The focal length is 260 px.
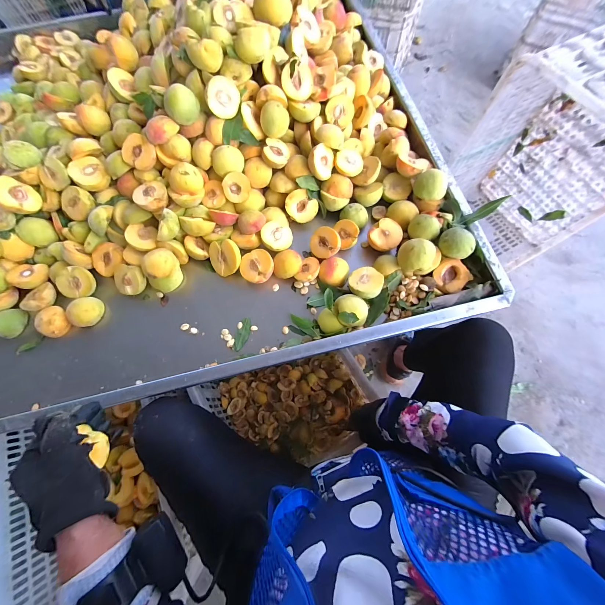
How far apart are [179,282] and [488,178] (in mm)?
1129

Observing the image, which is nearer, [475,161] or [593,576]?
[593,576]

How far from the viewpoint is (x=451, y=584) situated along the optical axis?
177 mm

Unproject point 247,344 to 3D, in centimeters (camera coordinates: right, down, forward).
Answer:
(-10.2, 7.8, 48.5)

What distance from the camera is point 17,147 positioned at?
20.18 inches

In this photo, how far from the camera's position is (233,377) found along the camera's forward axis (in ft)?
2.472

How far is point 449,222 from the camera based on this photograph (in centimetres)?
48.9

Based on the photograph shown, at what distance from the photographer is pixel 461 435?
1.142ft

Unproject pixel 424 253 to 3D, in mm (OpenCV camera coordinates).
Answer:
(211, -86, 454)

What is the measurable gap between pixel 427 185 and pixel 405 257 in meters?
0.155

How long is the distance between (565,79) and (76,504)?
99.7cm

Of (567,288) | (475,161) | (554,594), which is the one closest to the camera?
(554,594)

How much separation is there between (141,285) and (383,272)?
46.4cm

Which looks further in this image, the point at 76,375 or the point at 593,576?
the point at 76,375

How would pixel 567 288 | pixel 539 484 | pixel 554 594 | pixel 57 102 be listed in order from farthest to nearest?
pixel 567 288, pixel 57 102, pixel 539 484, pixel 554 594

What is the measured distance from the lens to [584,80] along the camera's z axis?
0.515 m

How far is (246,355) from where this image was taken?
47.7cm

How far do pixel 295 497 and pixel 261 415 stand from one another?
388mm

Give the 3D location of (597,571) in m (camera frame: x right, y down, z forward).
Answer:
(0.198, 0.180, 0.175)

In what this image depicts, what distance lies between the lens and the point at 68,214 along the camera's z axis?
52.7cm

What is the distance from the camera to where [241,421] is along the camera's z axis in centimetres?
69.2

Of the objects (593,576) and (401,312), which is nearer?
(593,576)

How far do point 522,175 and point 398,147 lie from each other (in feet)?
2.140
